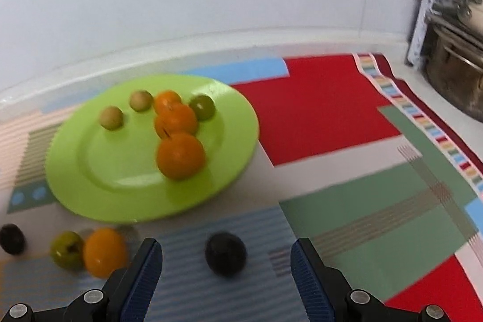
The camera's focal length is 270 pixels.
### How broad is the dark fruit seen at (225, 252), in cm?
2.6 cm.

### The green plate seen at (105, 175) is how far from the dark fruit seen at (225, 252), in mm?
141 mm.

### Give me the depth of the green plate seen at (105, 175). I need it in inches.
9.3 in.

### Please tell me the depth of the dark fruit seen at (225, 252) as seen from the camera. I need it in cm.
16.2 cm.

